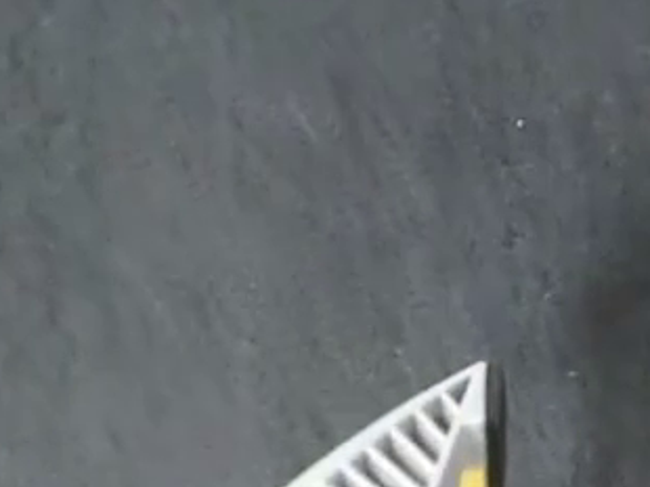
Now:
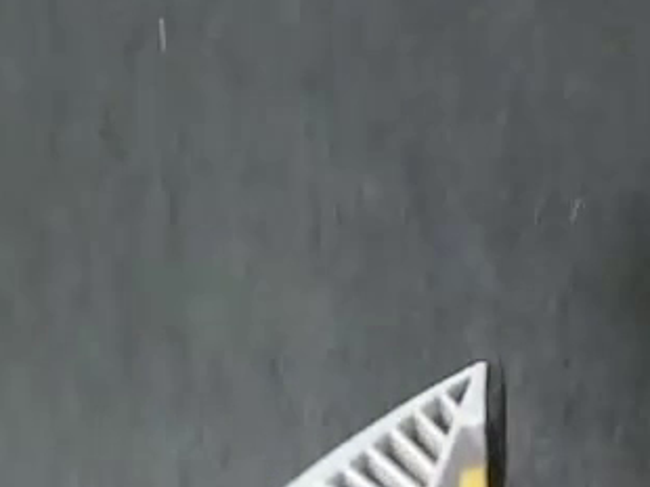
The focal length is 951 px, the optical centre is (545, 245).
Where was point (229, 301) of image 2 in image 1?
[153, 242]
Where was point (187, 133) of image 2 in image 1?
[99, 61]
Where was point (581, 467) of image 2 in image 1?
[537, 407]
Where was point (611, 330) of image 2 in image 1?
[563, 258]
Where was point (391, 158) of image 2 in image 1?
[319, 80]
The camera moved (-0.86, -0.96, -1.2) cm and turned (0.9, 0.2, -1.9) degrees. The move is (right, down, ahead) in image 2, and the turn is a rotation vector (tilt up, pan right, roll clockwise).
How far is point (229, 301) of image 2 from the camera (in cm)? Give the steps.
Same point in image 1: (153, 242)
Lens distortion: small
With the camera's turn undone = (153, 242) rotated by (-0.9, -0.2, 1.9) degrees = (149, 244)
Shift in x = 149 - 229 = -80 px
Pixels from centre = 149 - 545 = -396 px
Depth = (focal length × move right - pixels from centre × move ahead) / shift = (951 × (-0.86) - (-396) × (-1.2)) / (-80) = (-817.86 - 475.2) / (-80) = -1293.06 / (-80) = 16.2 cm
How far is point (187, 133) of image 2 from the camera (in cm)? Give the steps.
Same point in image 1: (99, 61)
Lens distortion: small
With the camera's turn undone = (99, 61) rotated by (-0.9, -0.2, 1.9) degrees = (102, 61)
Shift in x = 102 - 187 = -85 px
Pixels from centre = 102 - 545 = -443 px
Depth = (focal length × move right - pixels from centre × move ahead) / shift = (951 × (-0.86) - (-443) × (-1.2)) / (-85) = (-817.86 - 531.6) / (-85) = -1349.46 / (-85) = 15.9 cm
